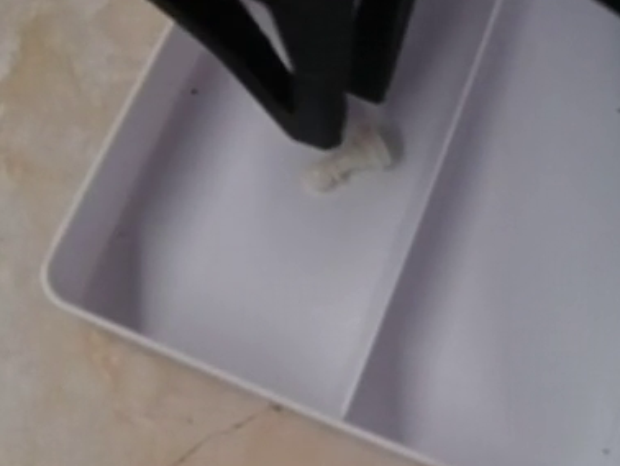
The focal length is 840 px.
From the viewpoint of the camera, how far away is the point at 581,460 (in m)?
0.229

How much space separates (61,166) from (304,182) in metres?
0.073

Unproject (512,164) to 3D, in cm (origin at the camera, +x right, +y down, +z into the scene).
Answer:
(6.2, -2.1, 25.1)

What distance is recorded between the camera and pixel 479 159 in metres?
0.251

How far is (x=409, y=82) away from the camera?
25.6 cm

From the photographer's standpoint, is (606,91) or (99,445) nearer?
(99,445)

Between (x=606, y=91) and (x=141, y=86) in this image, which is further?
(x=606, y=91)

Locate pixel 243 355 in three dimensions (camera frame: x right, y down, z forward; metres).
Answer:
(-0.018, 0.034, 0.231)

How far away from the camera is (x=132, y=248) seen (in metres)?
0.236

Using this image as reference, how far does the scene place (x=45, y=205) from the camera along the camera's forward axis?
0.242 metres

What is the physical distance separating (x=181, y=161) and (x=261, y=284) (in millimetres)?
44

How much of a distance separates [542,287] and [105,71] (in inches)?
5.84

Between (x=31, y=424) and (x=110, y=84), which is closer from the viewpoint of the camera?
(x=31, y=424)

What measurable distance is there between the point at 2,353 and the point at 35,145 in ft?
0.209

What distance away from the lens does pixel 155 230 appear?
0.238 meters

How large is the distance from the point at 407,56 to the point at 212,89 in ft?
0.203

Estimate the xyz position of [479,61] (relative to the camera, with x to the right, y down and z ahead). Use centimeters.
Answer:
(5.4, -5.4, 25.9)

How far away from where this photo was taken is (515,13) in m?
0.266

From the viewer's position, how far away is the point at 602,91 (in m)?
0.260

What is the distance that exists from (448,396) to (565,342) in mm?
39

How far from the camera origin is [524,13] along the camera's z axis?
0.266 meters
